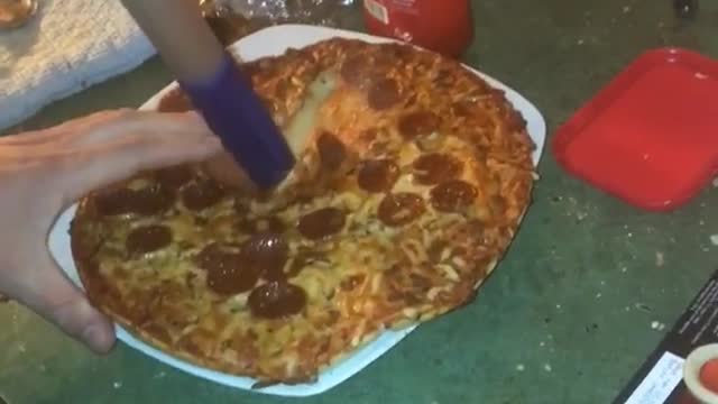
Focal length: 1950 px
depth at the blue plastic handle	45.3 in
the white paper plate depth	43.3 in
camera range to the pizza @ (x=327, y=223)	45.7 in
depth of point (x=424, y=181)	45.9 in
